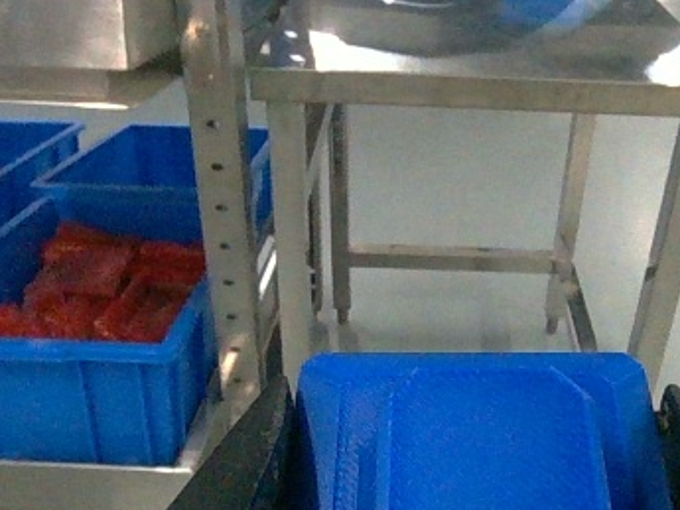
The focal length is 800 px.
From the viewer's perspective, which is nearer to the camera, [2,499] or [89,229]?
[2,499]

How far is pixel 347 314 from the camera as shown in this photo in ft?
5.874

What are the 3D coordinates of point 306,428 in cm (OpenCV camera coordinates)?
(-0.4, 2.2, 10.2)

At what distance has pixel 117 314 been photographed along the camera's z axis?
112.7 cm

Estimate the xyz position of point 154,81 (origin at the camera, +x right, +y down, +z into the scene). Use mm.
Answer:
(-170, -161, 752)

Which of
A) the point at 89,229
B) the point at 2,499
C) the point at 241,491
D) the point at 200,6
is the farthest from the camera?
the point at 89,229

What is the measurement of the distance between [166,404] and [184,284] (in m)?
0.311

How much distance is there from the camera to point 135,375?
915 millimetres

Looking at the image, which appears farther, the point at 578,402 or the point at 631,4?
the point at 631,4

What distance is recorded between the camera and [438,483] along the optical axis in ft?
0.251

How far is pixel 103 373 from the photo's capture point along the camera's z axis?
918mm

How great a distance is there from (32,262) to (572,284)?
3.246 feet

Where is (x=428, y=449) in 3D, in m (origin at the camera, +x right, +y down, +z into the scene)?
(0.009, 0.020, 0.080)

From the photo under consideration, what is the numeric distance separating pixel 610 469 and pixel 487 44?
94.1 cm

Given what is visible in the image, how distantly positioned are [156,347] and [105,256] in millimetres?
400

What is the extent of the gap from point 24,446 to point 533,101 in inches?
28.03

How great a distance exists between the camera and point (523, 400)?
0.083 metres

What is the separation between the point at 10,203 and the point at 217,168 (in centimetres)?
77.8

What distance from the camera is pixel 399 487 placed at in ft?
0.253

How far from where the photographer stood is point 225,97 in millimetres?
818

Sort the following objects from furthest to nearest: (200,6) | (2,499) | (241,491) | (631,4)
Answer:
(631,4)
(2,499)
(200,6)
(241,491)

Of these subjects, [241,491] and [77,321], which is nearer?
[241,491]

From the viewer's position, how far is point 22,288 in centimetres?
124.1
